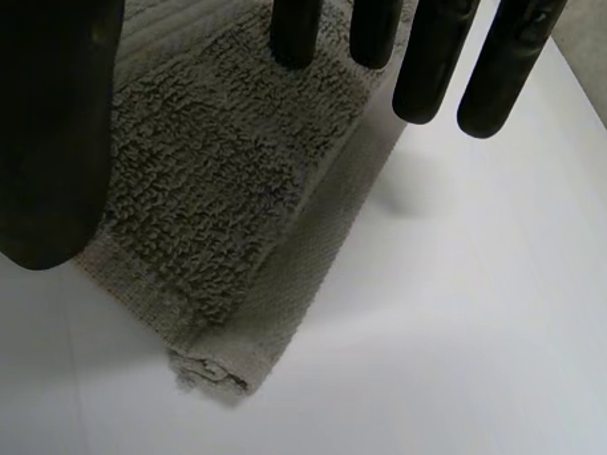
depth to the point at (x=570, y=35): 54.1 centimetres
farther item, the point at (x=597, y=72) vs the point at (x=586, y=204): The point at (x=597, y=72)
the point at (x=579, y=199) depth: 33.3 centimetres
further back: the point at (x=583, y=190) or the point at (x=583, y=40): The point at (x=583, y=40)
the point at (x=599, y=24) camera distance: 52.2 centimetres
